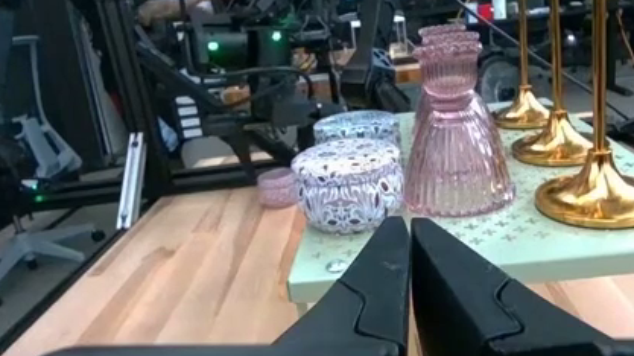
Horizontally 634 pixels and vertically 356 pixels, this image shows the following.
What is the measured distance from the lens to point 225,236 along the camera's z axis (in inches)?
24.47

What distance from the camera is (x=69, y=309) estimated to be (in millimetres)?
519

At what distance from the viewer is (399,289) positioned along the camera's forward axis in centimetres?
7.1

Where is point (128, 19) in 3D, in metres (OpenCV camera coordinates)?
(-0.268, -0.229, 0.732)

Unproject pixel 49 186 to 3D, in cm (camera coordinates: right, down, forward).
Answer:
(-43.7, 1.3, 86.2)

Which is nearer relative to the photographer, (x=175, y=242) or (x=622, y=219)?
(x=622, y=219)

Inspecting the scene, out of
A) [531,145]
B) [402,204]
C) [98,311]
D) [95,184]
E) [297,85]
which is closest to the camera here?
[402,204]

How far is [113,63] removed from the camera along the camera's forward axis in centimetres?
74.6

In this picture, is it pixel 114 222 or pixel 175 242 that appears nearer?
pixel 175 242

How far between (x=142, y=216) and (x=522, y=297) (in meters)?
0.726

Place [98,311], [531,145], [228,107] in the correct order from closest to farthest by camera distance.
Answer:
[531,145]
[98,311]
[228,107]

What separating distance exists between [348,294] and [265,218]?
59.1 centimetres

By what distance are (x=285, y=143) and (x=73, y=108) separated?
2712 mm

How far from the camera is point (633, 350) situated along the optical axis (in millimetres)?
34

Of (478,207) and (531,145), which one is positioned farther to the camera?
(531,145)

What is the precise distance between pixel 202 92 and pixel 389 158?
1.662 feet

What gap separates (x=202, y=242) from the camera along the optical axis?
2.029 ft

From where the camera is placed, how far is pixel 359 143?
0.288m

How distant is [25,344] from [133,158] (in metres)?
0.330

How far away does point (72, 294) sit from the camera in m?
0.548

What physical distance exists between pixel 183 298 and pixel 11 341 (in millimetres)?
151

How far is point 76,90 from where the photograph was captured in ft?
10.069

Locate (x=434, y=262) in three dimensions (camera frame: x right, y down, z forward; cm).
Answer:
(2.0, 1.4, 8.2)
